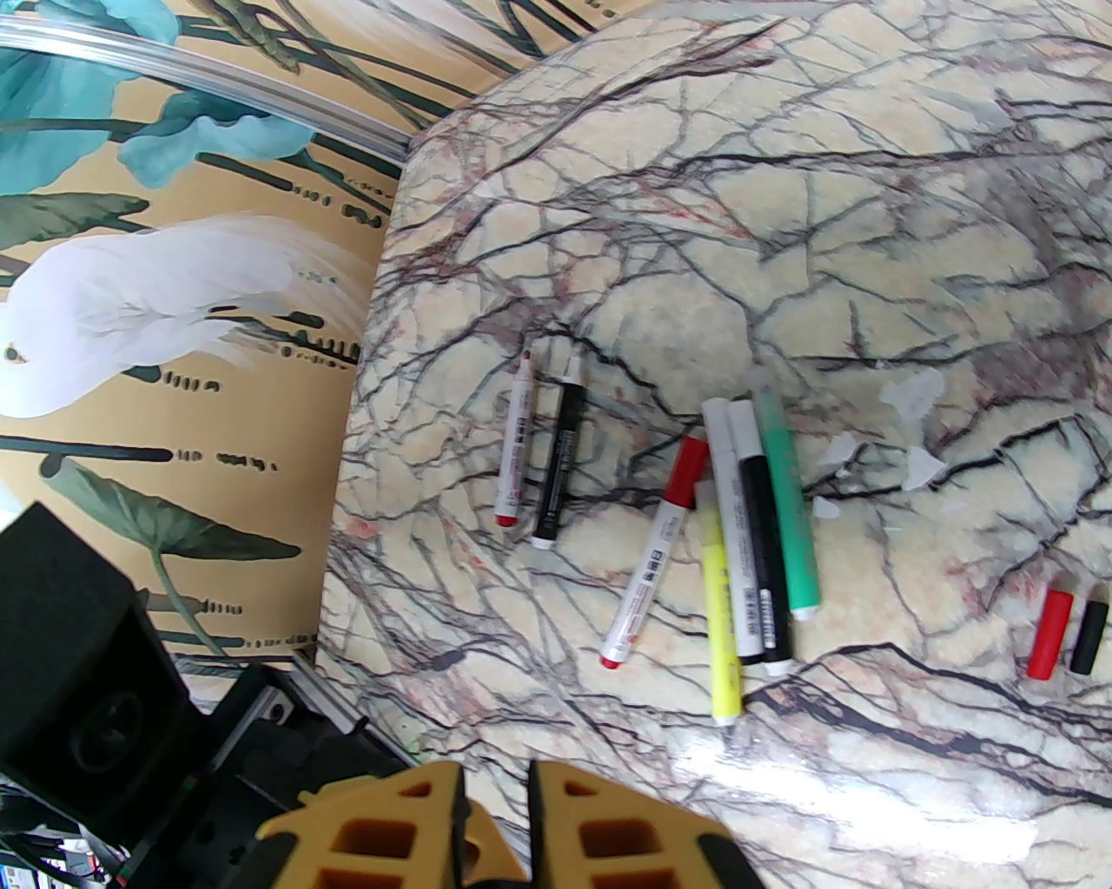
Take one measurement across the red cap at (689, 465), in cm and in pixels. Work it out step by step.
Physical span ≈ 3.8 cm
Edge pixels: (677, 504), (698, 438)
Apparent span = sqrt((698 - 677)^2 + (504 - 438)^2) = 69 px
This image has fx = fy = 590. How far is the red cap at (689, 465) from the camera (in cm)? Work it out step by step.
Distance from the camera = focal length * physical span / apparent span = 590 * 3.8 / 69 = 32.5 cm
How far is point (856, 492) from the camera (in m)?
0.244
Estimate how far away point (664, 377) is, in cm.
34.7
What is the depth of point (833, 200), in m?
0.267
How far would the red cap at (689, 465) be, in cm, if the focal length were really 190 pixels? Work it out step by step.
Distance from the camera = focal length * physical span / apparent span = 190 * 3.8 / 69 = 10.5 cm
